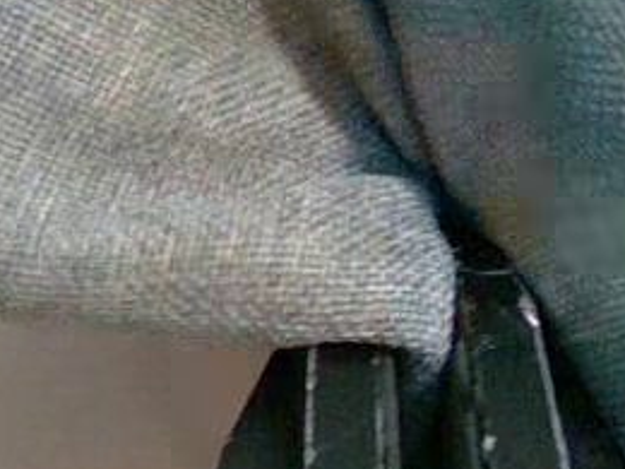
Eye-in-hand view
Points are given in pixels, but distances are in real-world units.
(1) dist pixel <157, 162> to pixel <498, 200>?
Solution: around 28 millimeters
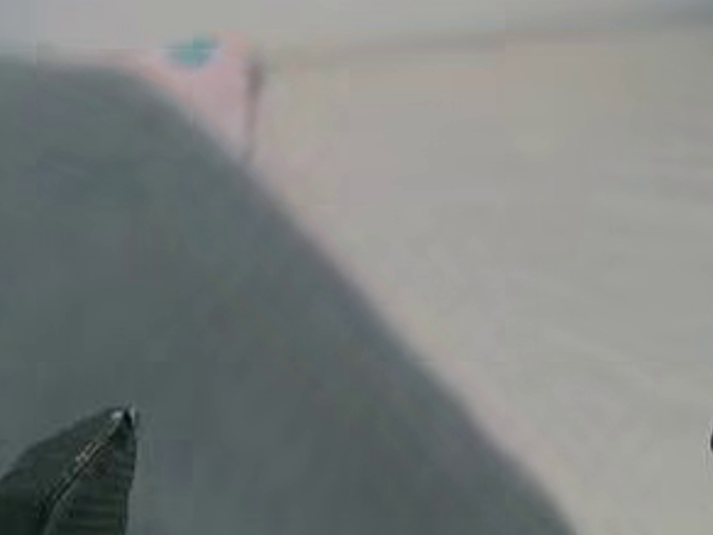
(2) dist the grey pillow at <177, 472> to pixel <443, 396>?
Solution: around 137 millimeters
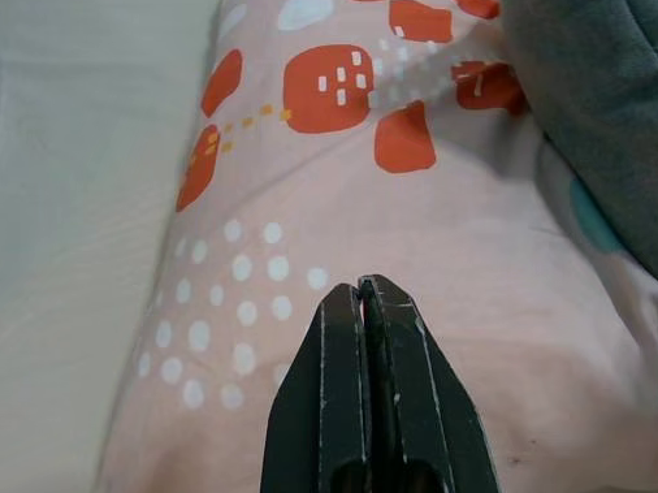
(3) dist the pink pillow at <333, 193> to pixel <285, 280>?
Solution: around 59 millimeters
